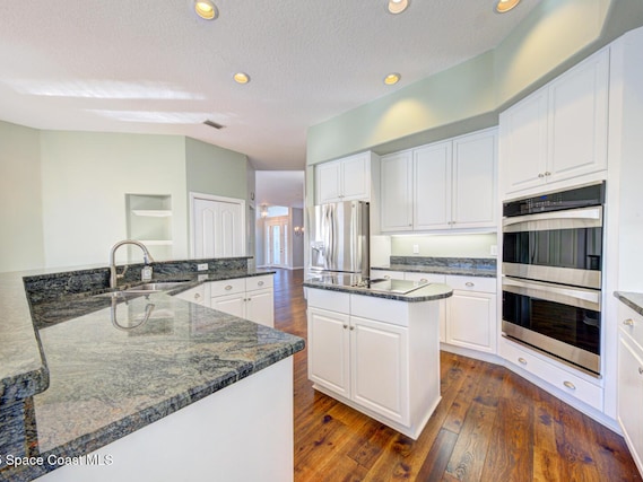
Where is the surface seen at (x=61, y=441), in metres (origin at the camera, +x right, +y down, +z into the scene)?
(-0.44, 0.34, 0.46)

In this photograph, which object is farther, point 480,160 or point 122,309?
point 480,160

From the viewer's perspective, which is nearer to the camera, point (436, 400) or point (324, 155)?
point (436, 400)

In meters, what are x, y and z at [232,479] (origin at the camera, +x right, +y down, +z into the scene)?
(-0.23, 0.63, 0.71)

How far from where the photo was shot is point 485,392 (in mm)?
2076

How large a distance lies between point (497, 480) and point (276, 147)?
4.39 meters

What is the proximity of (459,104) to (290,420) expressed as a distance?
8.99 ft

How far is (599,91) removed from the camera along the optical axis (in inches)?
64.5

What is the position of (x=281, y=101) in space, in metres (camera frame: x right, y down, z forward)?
(-0.43, -1.52, 2.91)

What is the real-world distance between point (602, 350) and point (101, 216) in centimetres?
522

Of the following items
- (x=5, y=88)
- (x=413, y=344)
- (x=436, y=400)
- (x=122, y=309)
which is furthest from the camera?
(x=5, y=88)

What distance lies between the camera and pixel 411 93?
2.70m

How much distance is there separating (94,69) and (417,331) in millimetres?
3302

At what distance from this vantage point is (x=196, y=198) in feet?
13.0

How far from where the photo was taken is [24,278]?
1590mm

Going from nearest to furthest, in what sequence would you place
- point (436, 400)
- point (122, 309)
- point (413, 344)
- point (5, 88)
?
point (122, 309), point (413, 344), point (436, 400), point (5, 88)

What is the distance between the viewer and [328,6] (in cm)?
173

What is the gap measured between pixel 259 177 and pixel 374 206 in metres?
4.41

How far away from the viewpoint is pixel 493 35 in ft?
6.73

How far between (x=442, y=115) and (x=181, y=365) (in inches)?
110

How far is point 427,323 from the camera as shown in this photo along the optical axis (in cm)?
174

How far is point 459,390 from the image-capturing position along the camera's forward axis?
2.12 meters

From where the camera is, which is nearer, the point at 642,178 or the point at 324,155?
the point at 642,178
